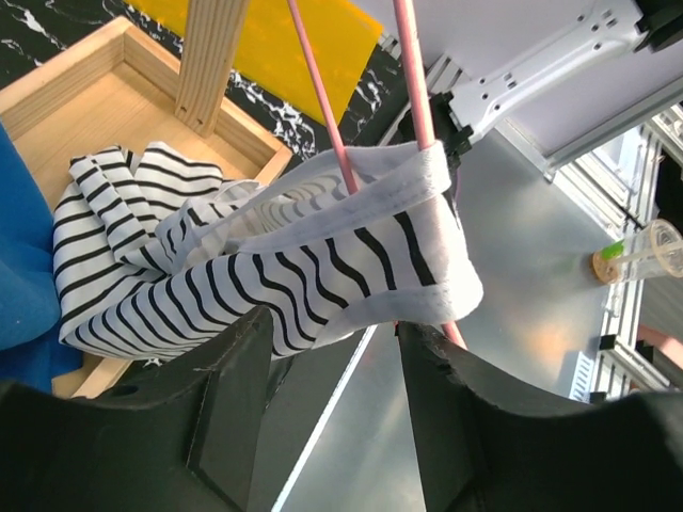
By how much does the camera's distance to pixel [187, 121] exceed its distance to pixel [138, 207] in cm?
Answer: 9.3 cm more distance.
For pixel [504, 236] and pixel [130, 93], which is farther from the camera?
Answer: I think pixel [504, 236].
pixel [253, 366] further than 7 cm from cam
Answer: Yes.
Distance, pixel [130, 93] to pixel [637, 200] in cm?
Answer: roughly 101.2 cm
